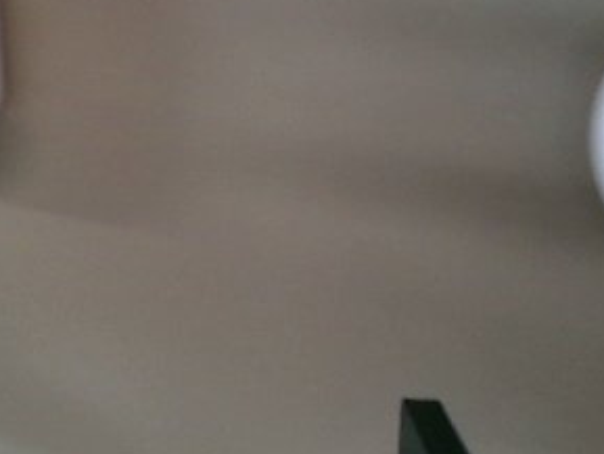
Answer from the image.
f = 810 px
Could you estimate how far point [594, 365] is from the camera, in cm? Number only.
52.3
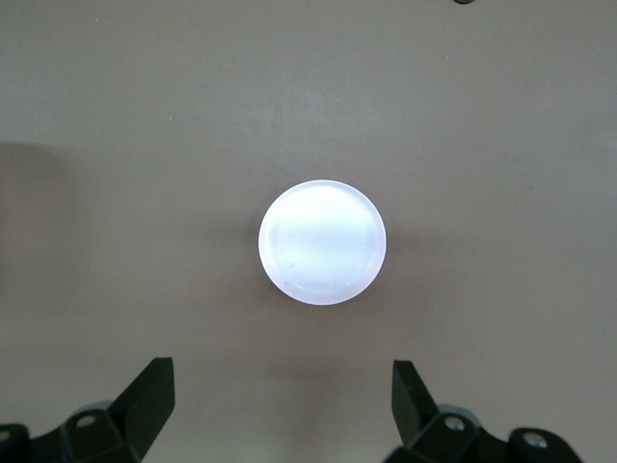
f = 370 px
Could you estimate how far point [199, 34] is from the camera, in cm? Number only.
51.1
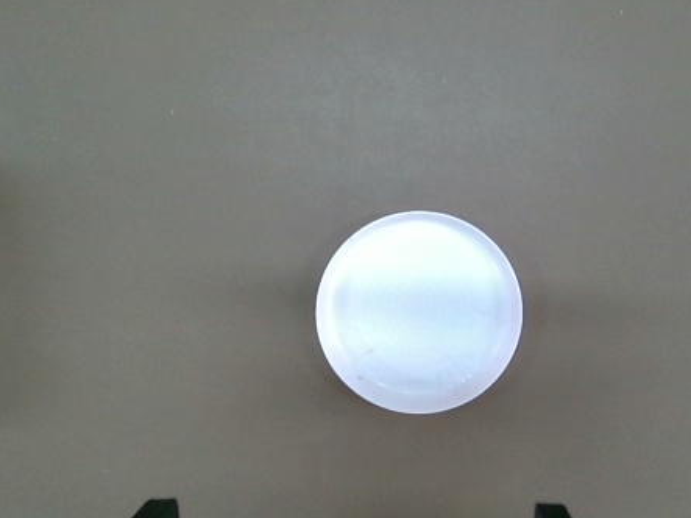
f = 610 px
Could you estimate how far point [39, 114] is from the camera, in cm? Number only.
56.8
